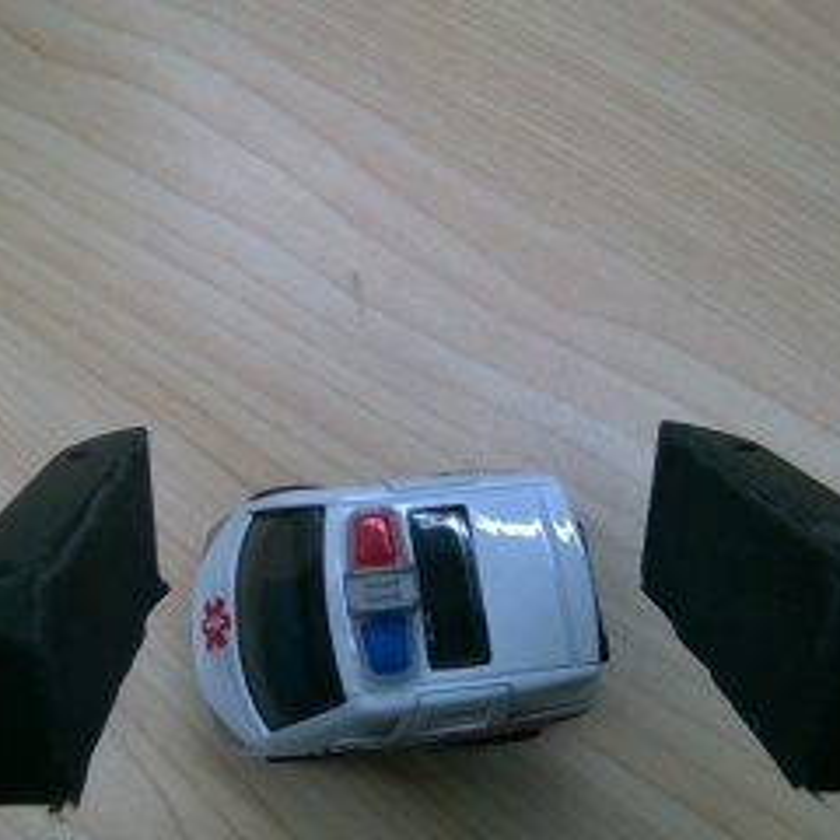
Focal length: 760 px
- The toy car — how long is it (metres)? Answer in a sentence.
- From one end to the other, the toy car is roughly 0.057 meters.
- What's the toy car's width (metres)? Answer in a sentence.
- For the toy car, the width is 0.035 meters.
